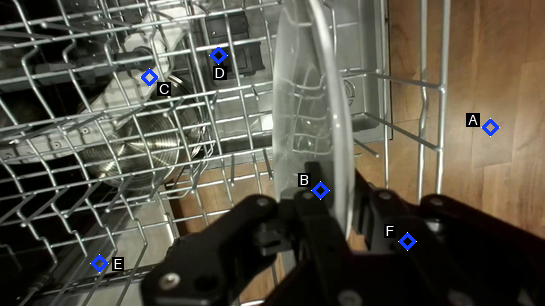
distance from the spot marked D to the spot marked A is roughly 946mm
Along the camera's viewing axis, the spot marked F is 93mm out.
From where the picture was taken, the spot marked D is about 752mm away.
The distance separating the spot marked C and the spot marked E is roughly 275mm.
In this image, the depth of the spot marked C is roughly 380mm.
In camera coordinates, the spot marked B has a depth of 137mm.
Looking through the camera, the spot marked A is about 1075mm away.
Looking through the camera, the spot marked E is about 445mm away.
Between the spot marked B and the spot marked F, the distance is 49mm.
